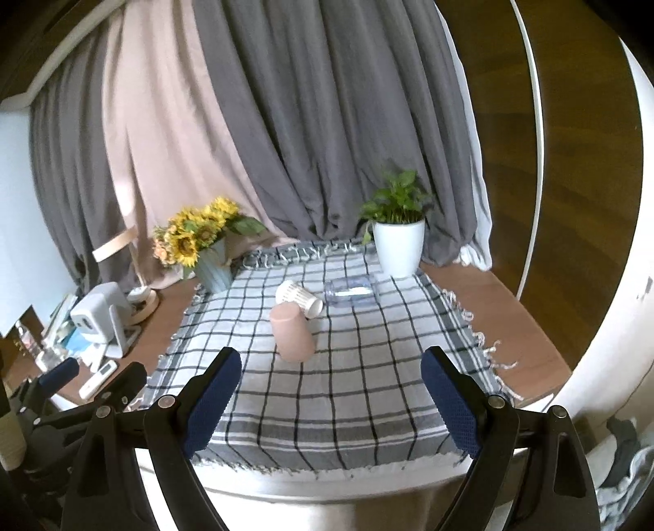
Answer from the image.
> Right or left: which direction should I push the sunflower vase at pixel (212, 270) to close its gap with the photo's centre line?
right
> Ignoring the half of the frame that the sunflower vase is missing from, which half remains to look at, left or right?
left
